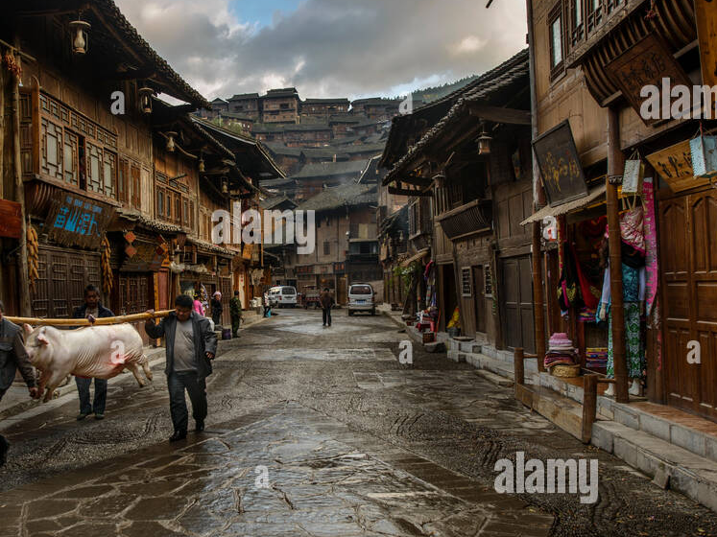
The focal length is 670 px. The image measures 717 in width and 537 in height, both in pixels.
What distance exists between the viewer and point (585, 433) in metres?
8.46

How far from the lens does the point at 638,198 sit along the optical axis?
30.7 feet

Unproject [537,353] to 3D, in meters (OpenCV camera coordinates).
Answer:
(3.13, 1.52, 12.53)

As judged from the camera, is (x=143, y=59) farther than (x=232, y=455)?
Yes

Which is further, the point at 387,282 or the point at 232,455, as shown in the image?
the point at 387,282

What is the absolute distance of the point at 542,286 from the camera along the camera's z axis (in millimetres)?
12558

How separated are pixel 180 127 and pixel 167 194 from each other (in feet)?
8.02

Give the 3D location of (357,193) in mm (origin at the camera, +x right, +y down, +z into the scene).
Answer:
(-269, -6846, 61312)

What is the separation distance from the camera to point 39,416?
32.2ft

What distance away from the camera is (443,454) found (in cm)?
776

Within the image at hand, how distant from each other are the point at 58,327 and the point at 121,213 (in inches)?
344

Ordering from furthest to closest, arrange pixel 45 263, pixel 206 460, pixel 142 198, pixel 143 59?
pixel 142 198 → pixel 143 59 → pixel 45 263 → pixel 206 460

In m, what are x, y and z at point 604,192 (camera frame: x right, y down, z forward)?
(3.37, -1.06, 9.93)

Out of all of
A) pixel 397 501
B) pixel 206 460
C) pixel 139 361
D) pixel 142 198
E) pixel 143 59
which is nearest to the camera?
pixel 397 501

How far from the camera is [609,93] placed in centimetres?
944

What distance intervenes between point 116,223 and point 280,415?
9.55 m

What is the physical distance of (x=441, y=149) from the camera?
57.8ft

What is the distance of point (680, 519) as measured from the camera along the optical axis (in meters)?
5.67

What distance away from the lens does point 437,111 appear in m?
24.2

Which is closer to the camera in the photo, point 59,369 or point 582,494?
point 582,494

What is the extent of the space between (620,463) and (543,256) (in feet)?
19.6

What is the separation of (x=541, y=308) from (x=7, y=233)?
9.57 metres

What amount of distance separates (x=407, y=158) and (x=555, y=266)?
8.14m
